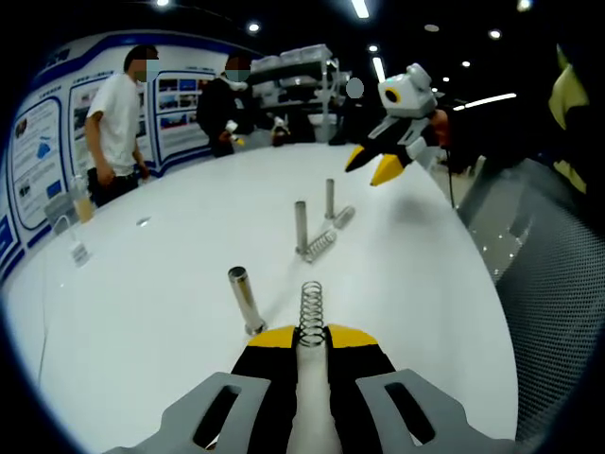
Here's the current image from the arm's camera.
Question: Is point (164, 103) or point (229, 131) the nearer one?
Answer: Point (229, 131).

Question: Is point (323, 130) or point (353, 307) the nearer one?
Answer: Point (353, 307).

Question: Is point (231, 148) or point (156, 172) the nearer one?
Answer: Point (231, 148).

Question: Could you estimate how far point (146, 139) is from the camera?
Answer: 1.39 metres.

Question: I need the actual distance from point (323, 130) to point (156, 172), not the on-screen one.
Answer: 1.98 metres.

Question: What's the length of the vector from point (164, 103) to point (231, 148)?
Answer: 1.26 metres.

